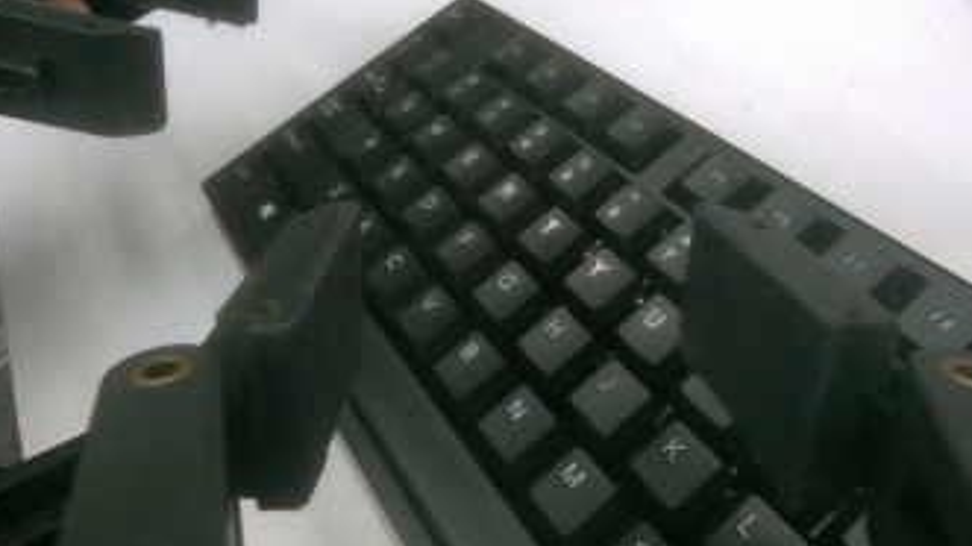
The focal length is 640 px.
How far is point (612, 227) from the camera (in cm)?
16.5
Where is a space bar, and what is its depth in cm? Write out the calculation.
Position in the image: (474, 526)
Edge pixels: (398, 476), (455, 435)
Size in the image = √((455 - 398)² + (476 - 435)²) = 70 px
Actual size ≈ 1.6 cm
Depth = focal length × actual size / size in the image = 640 × 1.6 / 70 = 14.6 cm
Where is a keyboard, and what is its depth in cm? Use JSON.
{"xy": [547, 444], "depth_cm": 13.8}
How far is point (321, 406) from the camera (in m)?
0.076
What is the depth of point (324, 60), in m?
0.289
